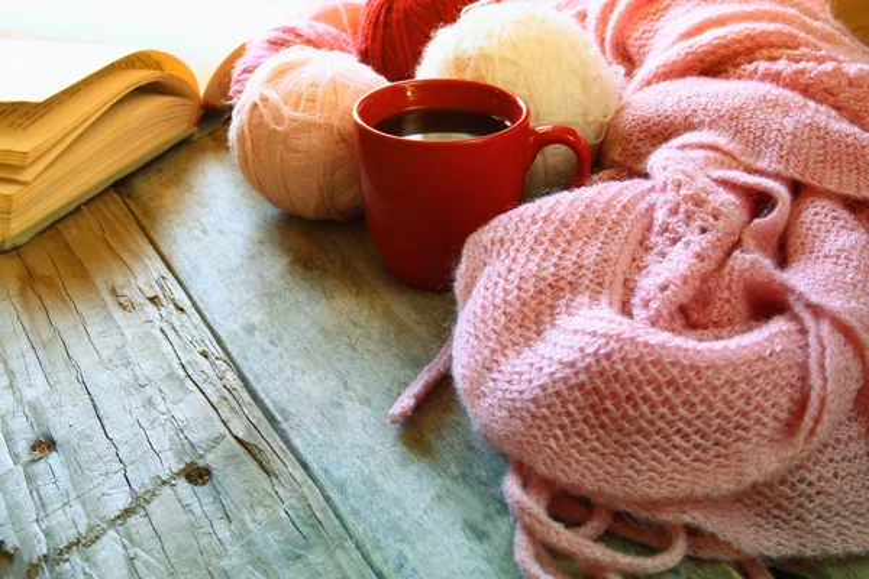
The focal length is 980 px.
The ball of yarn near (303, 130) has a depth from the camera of 50.7 cm.
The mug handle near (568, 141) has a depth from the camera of 47.5 cm.
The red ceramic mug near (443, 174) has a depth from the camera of 44.7 cm.
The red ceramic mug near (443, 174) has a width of 8.1 cm.
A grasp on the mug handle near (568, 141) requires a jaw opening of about 2.8 cm.
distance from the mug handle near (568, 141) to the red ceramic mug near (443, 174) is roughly 7.0 cm
